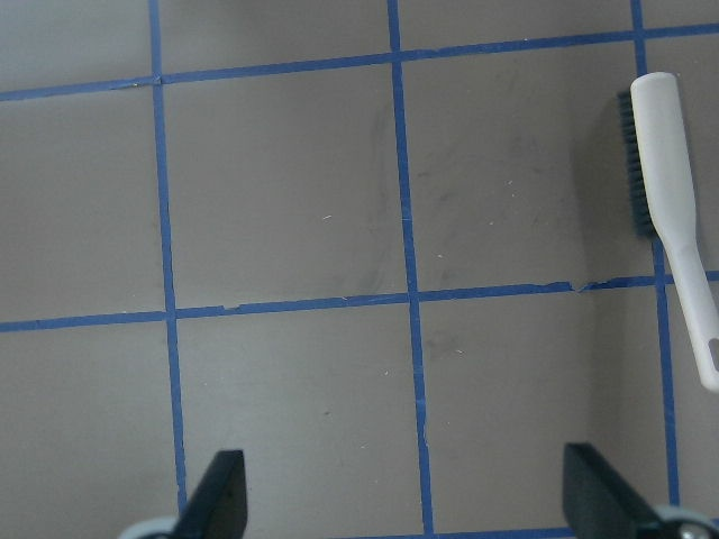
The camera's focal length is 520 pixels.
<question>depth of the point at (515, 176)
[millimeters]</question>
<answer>510 mm</answer>
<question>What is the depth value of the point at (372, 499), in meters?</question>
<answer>0.518 m</answer>
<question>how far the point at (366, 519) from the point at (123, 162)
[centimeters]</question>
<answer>43.6 cm</answer>
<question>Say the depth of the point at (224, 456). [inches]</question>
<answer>5.5 in</answer>
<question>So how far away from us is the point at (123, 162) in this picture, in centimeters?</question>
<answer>53.1 cm</answer>
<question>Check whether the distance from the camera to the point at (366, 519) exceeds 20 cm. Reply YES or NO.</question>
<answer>YES</answer>
